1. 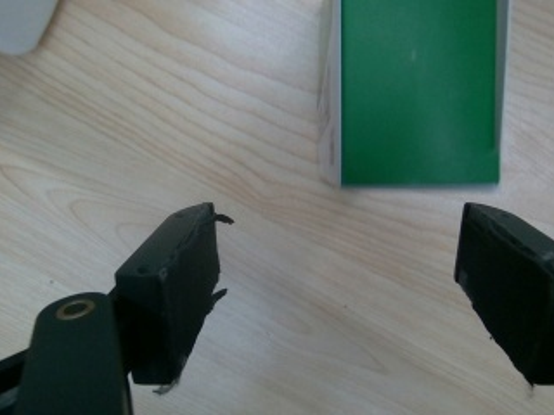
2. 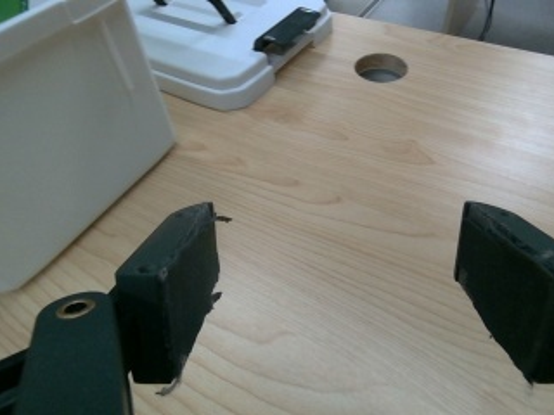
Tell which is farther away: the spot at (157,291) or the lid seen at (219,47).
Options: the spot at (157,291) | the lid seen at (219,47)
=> the lid seen at (219,47)
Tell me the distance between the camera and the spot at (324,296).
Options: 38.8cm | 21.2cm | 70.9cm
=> 21.2cm
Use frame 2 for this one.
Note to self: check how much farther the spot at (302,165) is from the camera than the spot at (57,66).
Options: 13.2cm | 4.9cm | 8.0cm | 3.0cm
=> 8.0cm
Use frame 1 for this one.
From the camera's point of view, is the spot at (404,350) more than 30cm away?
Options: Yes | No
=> No
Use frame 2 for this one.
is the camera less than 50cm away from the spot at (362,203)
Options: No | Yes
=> Yes
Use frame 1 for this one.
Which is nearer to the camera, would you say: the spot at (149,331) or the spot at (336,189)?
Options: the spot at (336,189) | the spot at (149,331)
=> the spot at (149,331)
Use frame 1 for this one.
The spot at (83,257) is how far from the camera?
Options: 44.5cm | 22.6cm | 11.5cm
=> 22.6cm
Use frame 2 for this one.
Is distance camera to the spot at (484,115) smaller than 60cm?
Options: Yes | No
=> Yes
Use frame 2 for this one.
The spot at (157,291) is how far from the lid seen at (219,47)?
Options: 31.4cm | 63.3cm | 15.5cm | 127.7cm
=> 31.4cm
